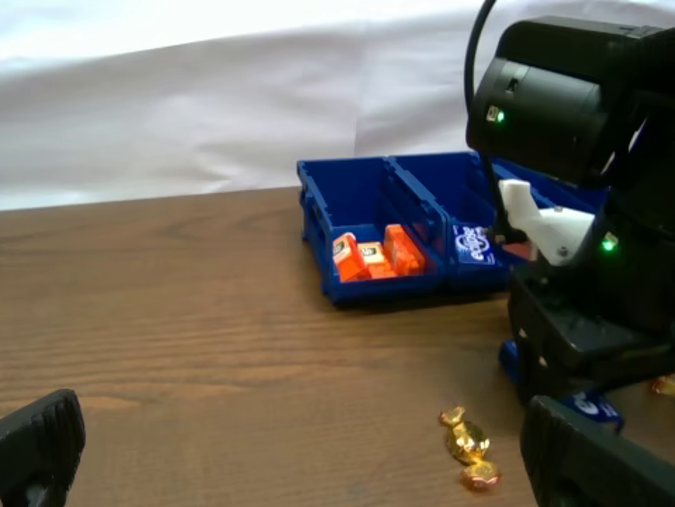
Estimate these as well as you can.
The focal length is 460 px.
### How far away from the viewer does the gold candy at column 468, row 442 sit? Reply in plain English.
The range from the camera to the gold candy at column 468, row 442 is 0.283 m.

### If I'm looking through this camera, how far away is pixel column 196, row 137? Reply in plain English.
Pixel column 196, row 137 sits 0.553 m from the camera.

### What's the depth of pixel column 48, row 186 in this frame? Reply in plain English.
The z-distance from the camera to pixel column 48, row 186 is 0.539 m.

